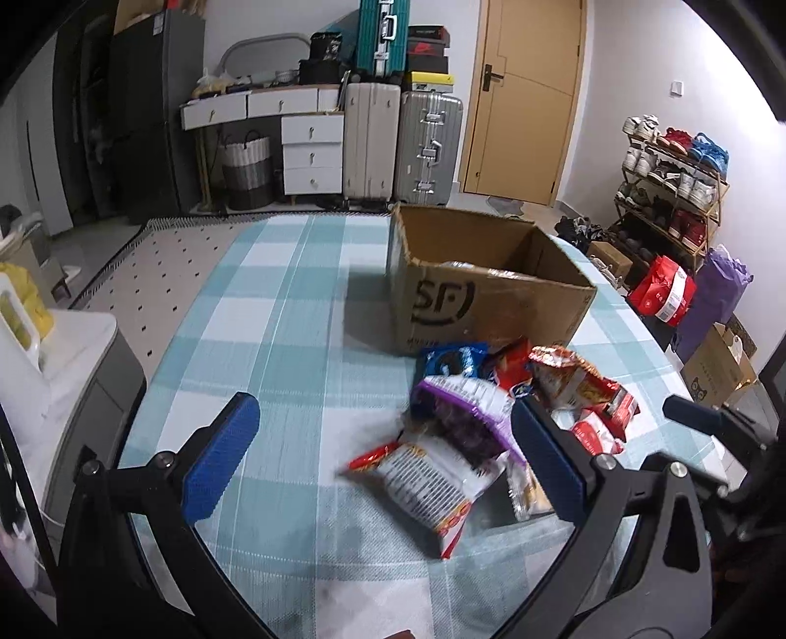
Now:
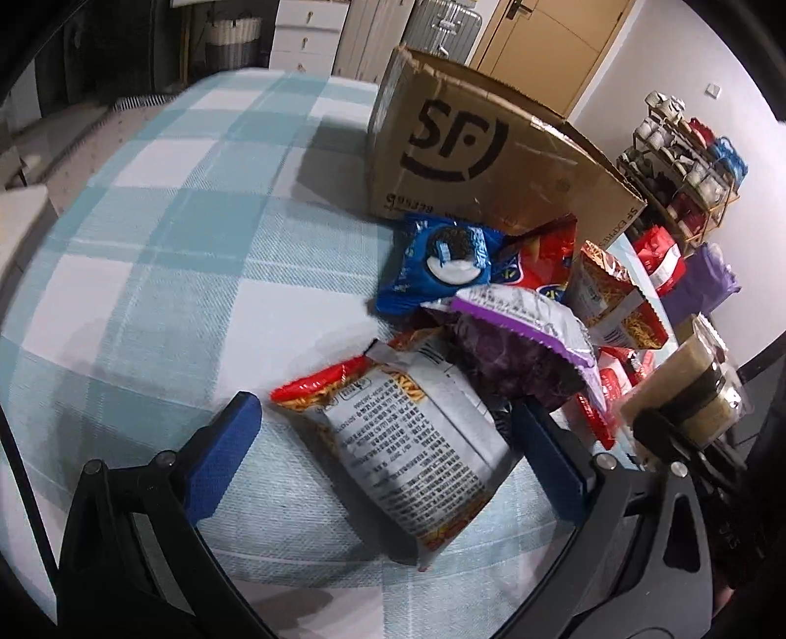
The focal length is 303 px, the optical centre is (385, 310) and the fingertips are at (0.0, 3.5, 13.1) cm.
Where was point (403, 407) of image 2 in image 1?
[416, 460]
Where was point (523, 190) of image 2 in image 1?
[495, 316]
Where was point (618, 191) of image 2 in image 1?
[569, 292]
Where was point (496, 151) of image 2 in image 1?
[470, 299]
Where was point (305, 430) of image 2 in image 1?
[369, 482]
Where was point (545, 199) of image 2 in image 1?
[512, 317]
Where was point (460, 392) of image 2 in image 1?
[445, 448]
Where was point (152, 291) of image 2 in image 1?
[264, 418]
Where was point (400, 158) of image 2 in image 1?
[410, 318]
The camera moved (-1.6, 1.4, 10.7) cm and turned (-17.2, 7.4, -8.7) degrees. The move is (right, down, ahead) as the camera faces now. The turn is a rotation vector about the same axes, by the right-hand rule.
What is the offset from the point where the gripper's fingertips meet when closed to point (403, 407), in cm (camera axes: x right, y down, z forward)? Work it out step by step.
Match in image 1: (416, 460)
Lens distortion: too large to triangulate
Depth ~ 10.4 cm
Right of the camera ~ 0.6 cm
Down from the camera ~ 3.5 cm
Offset = (right, down, depth) - fingertips = (0.6, 3.5, 10.4) - (0.0, 3.5, 13.1) = (0.6, 0.0, -2.7) cm
Between the fingers? maybe
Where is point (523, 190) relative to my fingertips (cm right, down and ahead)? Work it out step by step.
Match in image 1: (495, 316)
Lens distortion: too large to triangulate
Depth ~ 17.0 cm
Right of the camera ~ 9.0 cm
Down from the camera ~ -7.7 cm
Offset = (right, down, depth) - fingertips = (9.0, -7.7, 17.0) - (0.0, 3.5, 13.1) = (9.0, -11.2, 3.9) cm
Between the fingers? no
